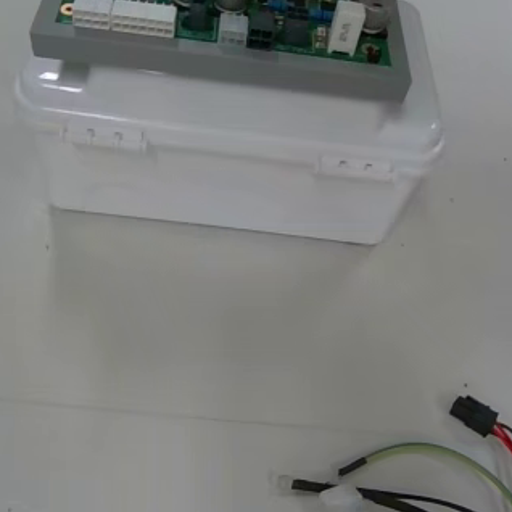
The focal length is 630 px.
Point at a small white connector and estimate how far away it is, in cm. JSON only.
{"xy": [124, 13], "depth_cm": 31.5}
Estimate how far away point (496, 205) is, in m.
0.50
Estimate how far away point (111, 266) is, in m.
0.41
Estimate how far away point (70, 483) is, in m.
0.33
